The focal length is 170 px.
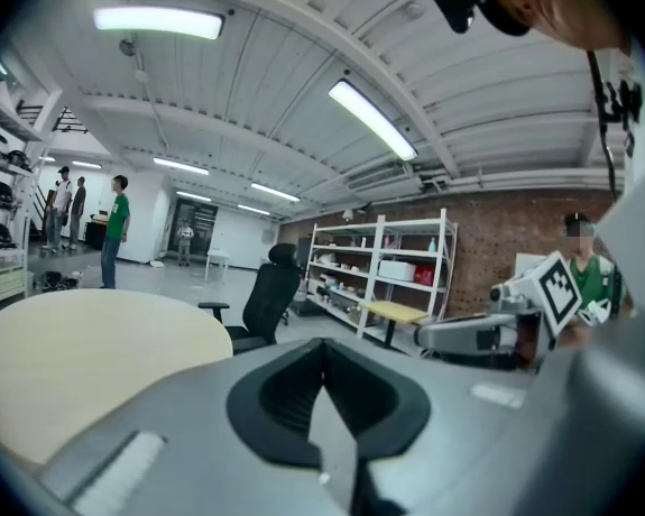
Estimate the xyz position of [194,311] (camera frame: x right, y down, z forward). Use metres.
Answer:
(-0.617, 0.259, 0.678)

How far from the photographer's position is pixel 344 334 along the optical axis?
2427mm

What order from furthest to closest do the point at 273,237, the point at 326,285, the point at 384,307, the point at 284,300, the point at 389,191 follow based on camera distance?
the point at 273,237 → the point at 326,285 → the point at 389,191 → the point at 384,307 → the point at 284,300

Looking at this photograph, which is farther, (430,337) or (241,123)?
(241,123)

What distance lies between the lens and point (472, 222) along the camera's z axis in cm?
189.0

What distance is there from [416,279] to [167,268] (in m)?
5.88

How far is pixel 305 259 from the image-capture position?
455.7 cm

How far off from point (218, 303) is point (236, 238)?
16.040 ft

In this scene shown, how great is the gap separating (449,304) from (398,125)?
2413 mm

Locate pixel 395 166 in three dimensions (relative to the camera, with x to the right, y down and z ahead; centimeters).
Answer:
(91.9, -115.0, 189.0)

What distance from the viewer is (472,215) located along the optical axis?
1.89 metres

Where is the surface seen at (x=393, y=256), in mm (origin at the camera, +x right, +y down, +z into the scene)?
(1185, -29, 2721)

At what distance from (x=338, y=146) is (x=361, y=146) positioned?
35.1 centimetres

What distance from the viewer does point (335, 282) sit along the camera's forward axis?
336.2 cm

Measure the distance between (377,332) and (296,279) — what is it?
189.3 cm

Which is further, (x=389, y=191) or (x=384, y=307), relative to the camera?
(x=389, y=191)

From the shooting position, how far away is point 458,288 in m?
1.96

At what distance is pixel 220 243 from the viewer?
515.3cm

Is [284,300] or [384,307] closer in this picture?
[284,300]

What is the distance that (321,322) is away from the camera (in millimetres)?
2785

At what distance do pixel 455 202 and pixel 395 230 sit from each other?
103.6 cm

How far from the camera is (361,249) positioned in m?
2.73

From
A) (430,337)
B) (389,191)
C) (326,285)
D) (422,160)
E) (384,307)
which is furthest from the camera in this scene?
(326,285)
